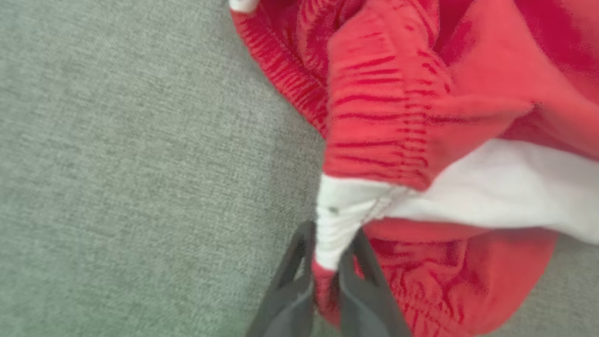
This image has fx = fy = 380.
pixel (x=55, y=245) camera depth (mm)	100
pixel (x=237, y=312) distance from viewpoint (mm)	103
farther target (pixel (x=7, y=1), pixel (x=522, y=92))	pixel (x=7, y=1)
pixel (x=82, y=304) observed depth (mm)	96
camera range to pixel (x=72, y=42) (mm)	126
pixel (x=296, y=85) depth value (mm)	133
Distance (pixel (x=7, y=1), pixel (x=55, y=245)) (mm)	83
